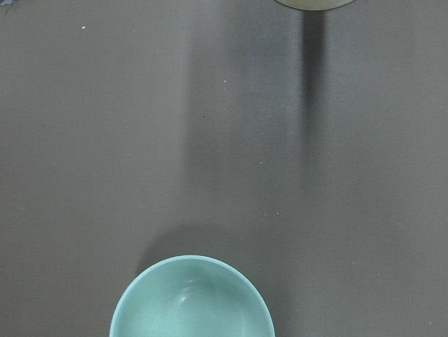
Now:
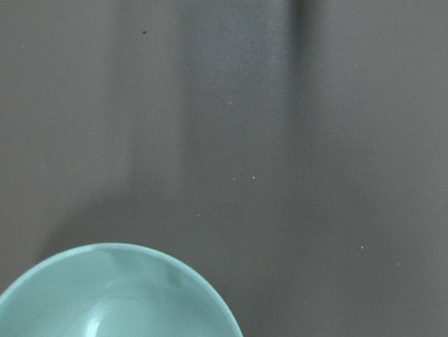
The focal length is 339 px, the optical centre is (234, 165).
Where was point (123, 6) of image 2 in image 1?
[190, 99]
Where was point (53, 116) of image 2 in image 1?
[147, 173]
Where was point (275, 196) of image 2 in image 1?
[292, 226]
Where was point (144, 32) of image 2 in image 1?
[204, 116]
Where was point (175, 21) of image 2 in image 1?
[224, 108]
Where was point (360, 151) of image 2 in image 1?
[351, 195]
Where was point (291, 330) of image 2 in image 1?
[304, 317]
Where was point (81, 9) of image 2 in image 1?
[164, 102]
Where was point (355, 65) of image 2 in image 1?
[347, 135]
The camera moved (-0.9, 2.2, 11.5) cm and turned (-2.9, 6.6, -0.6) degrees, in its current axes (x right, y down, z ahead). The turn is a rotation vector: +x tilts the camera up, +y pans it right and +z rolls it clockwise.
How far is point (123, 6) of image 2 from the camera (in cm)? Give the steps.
Match in image 1: (190, 99)
Lens distortion: small
Without the rotation = (190, 99) rotated by (2.9, -6.6, 0.6) degrees = (150, 79)
Shift in y = 79 - 6 = 73 px
Pixels from centre = 79 - 165 = -86 px
Depth = (focal length * move down - pixels from centre * move ahead) / shift = (339 * 2.2 - (-86) * 11.5) / 73 = (745.8 - (-989)) / 73 = 1734.8 / 73 = 23.8 cm
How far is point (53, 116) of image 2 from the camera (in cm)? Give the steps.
Match in image 1: (147, 173)
Lens distortion: small
Without the rotation = (147, 173) rotated by (2.9, -6.6, 0.6) degrees = (104, 155)
Shift in x = 104 - 53 = 51 px
Pixels from centre = 104 - 234 = -130 px
Depth = (focal length * move right - pixels from centre * move ahead) / shift = (339 * (-0.9) - (-130) * 11.5) / 51 = (-305.1 - (-1495)) / 51 = 1189.9 / 51 = 23.3 cm
